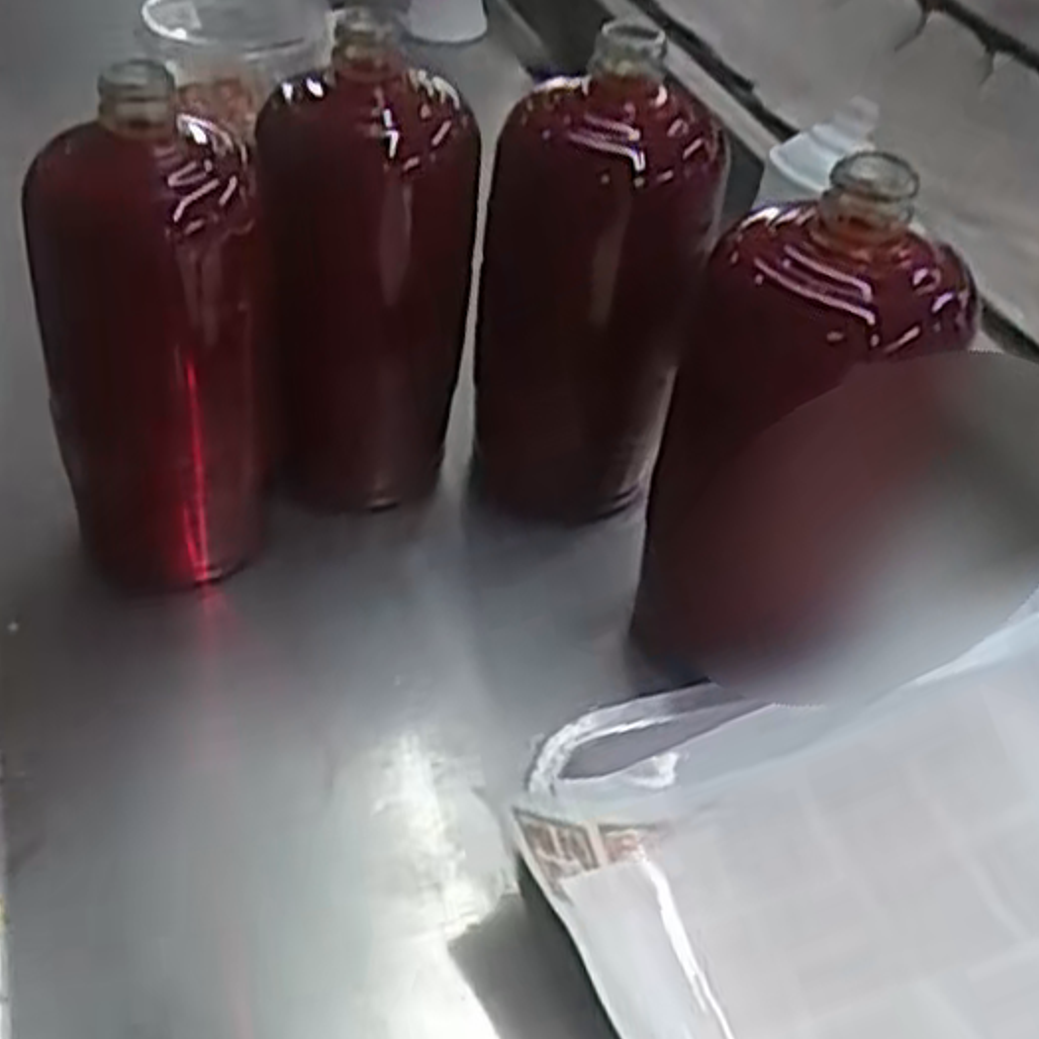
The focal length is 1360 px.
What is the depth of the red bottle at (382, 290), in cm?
53.5
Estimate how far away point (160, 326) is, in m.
0.46
